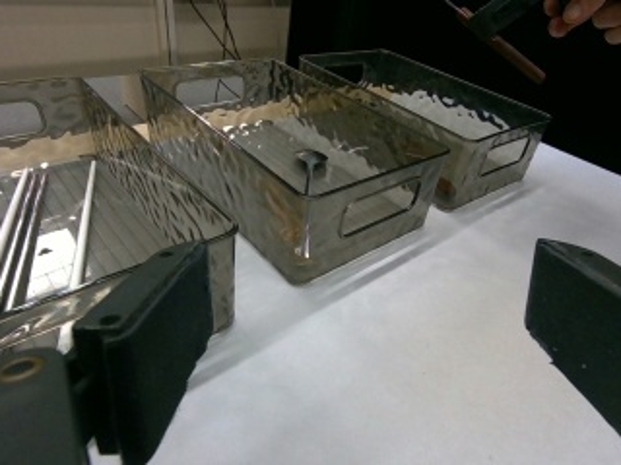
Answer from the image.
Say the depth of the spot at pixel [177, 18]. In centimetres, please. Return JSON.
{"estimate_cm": 120.3}

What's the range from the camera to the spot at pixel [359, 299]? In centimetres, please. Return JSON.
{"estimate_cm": 29.8}

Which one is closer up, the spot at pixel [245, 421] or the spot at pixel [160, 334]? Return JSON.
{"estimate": "spot at pixel [160, 334]"}

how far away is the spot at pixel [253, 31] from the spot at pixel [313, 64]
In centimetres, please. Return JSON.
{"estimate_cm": 100.4}

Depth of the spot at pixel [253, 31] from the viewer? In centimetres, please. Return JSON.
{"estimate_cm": 137.4}

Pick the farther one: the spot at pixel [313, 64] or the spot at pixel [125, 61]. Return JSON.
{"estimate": "spot at pixel [125, 61]"}

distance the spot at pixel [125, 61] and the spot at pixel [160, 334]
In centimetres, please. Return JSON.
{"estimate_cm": 130.2}

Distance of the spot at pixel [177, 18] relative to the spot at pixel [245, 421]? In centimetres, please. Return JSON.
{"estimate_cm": 125.5}

